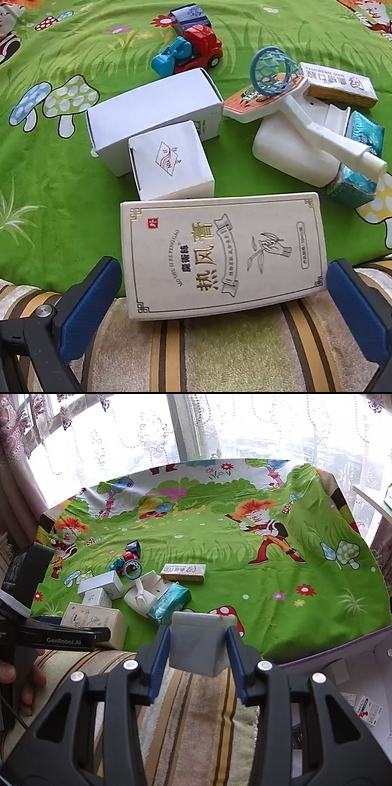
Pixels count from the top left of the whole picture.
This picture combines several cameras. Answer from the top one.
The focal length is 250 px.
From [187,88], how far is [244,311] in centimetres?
13.7

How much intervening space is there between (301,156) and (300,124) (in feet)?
0.071

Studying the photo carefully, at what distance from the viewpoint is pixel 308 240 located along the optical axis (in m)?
0.111

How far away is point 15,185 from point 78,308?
0.499 feet

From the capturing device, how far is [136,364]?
94 millimetres

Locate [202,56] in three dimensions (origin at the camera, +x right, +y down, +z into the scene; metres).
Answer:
(0.003, -0.119, 0.189)

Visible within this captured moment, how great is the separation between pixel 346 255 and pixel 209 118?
13.9 cm

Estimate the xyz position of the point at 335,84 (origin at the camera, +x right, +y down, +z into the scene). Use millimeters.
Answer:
(119, -97, 175)

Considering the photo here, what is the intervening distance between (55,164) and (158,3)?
232mm

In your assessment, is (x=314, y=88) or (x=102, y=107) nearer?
(x=102, y=107)

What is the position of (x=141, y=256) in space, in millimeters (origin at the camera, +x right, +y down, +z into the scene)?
(-24, 27, 105)

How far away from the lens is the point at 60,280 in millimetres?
152

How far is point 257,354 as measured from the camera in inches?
3.73

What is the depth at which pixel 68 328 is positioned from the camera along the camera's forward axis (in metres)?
0.067

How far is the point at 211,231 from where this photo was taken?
0.359ft

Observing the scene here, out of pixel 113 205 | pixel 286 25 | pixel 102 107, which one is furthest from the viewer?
pixel 286 25

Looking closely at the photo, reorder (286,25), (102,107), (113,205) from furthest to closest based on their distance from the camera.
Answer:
1. (286,25)
2. (113,205)
3. (102,107)

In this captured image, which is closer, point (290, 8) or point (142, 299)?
point (142, 299)

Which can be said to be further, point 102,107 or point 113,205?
point 113,205

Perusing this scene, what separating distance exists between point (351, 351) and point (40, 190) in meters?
0.230

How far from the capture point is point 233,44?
0.214m

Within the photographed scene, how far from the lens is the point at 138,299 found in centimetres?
10.0

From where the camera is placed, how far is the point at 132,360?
0.096m
